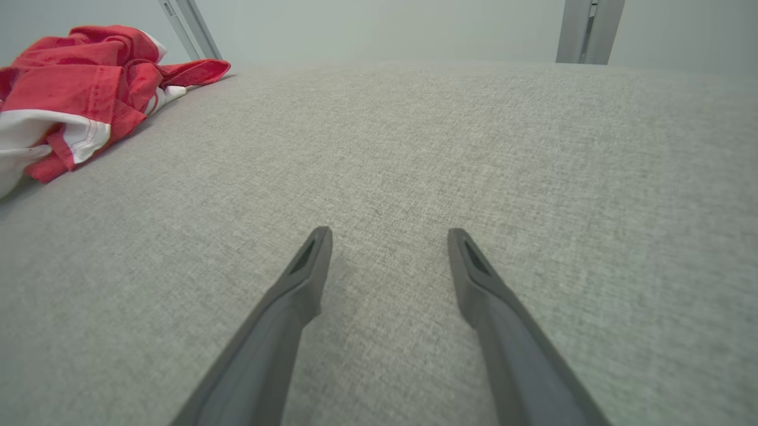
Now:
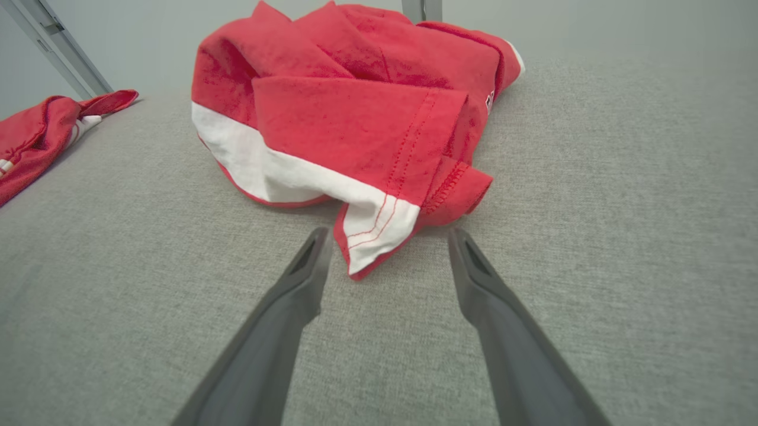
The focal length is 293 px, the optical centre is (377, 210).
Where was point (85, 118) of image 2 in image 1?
[168, 88]
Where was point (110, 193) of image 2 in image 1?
[139, 204]
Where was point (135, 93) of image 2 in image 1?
[227, 66]
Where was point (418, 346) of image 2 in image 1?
out of view
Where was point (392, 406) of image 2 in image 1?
out of view
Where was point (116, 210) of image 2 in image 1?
[129, 242]
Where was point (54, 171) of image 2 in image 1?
[111, 149]
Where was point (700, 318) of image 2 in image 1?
out of view
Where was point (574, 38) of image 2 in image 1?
out of view
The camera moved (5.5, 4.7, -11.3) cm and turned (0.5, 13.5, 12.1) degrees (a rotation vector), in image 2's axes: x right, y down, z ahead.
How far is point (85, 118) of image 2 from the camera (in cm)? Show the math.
Match in image 1: (168, 88)
Lens distortion: too large to triangulate
Estimated depth ≈ 39.2 cm
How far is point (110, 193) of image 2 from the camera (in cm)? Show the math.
Match in image 1: (139, 204)
Lens distortion: too large to triangulate
Estimated depth ≈ 24.7 cm
